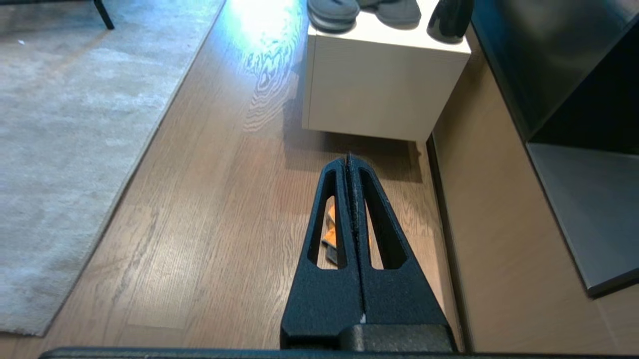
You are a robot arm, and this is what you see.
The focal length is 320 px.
The floor near (x=210, y=209) is how far from the camera in metres? Use a full sentence.
Measured from the camera, the floor near (x=210, y=209) is 0.880 m away.
Give the 3D distance separating point (x=514, y=99) and the cabinet near (x=379, y=95). (Unit: metres) Use a full sentence.
The straight-line distance between point (x=514, y=99) and the cabinet near (x=379, y=95) is 0.315 m.
Of point (x=560, y=268) and the cabinet near (x=379, y=95), which one is farther from the camera? Use a full sentence.
Seen from the camera, of the cabinet near (x=379, y=95) and point (x=560, y=268) the further one is the cabinet near (x=379, y=95).
